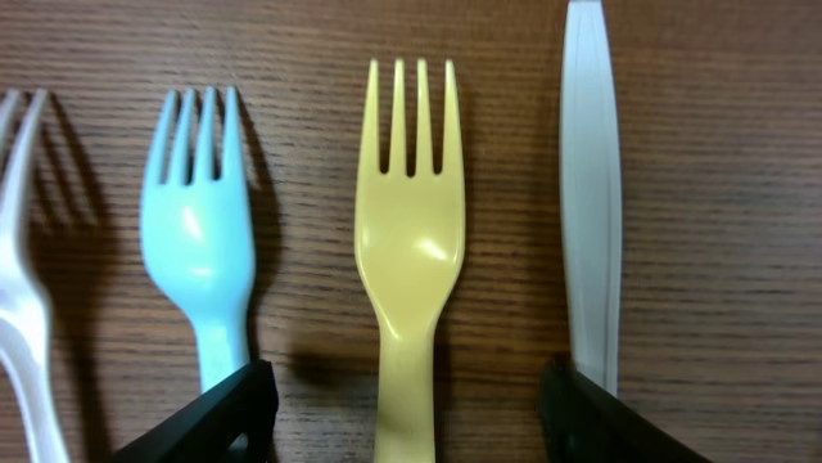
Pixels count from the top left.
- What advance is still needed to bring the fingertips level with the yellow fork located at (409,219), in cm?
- 1.9cm ahead.
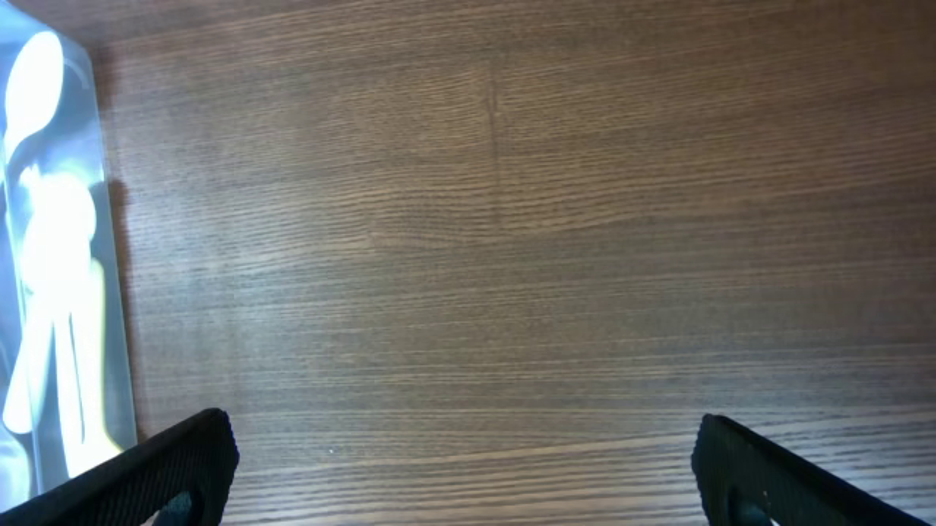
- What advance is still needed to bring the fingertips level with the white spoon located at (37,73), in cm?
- 21.9cm ahead.
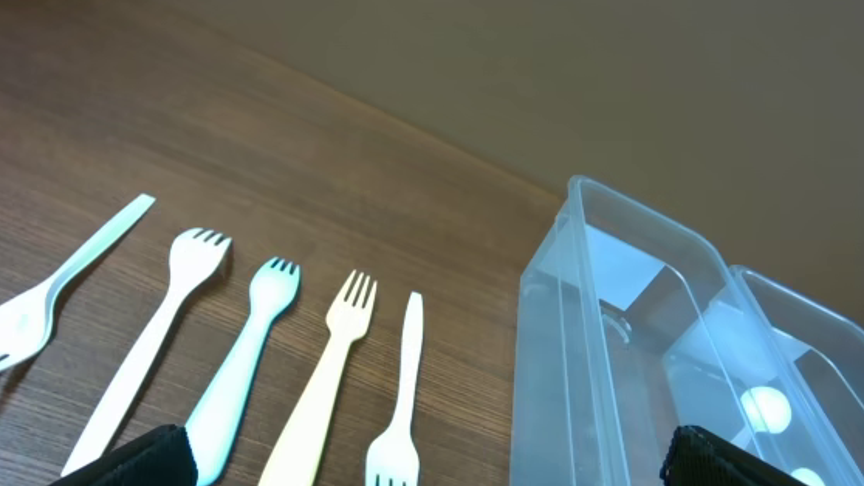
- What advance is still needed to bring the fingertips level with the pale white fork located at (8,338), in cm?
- 10.9cm ahead.
